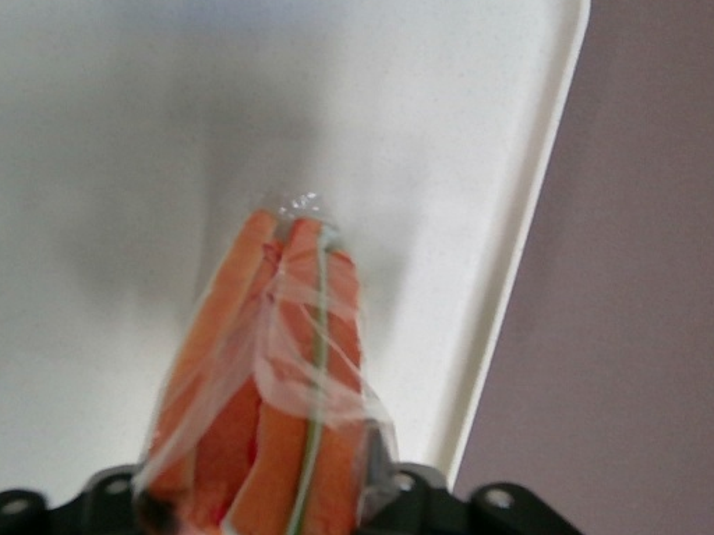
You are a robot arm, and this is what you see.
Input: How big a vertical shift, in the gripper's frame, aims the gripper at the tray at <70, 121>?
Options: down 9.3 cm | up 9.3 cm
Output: up 9.3 cm
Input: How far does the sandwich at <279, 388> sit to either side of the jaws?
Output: Right 0.3 cm.
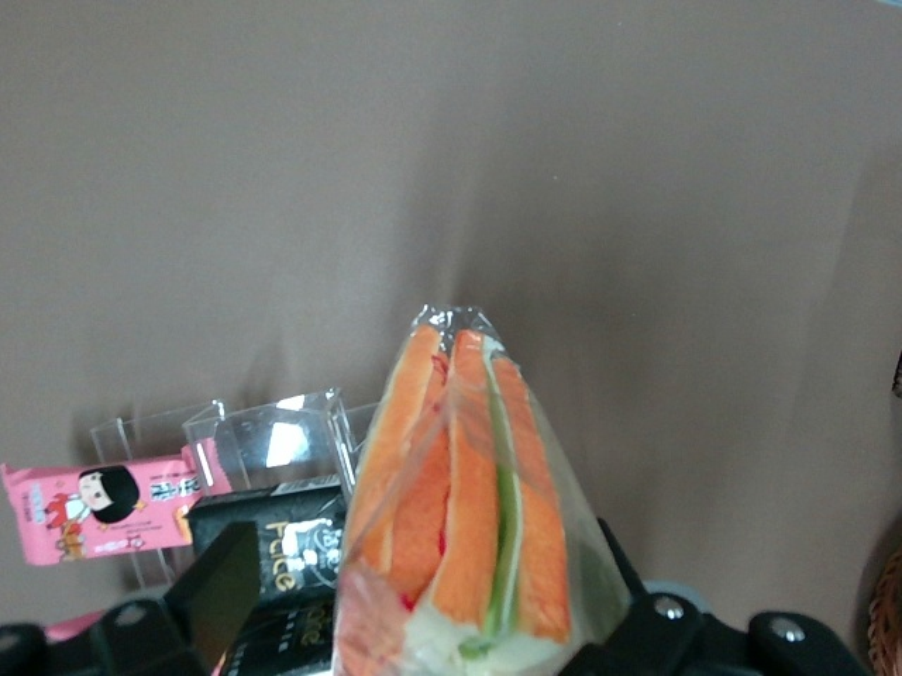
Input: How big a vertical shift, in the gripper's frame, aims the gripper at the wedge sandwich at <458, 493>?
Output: Up 2.0 cm.
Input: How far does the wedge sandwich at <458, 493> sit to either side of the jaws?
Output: Right 1.0 cm.
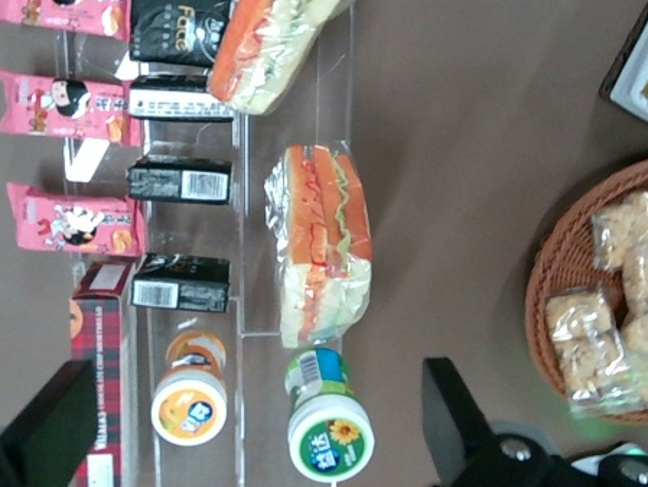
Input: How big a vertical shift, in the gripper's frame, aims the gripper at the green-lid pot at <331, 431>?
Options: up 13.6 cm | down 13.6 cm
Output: down 13.6 cm
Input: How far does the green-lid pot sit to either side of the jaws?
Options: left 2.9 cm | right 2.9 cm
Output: right 2.9 cm
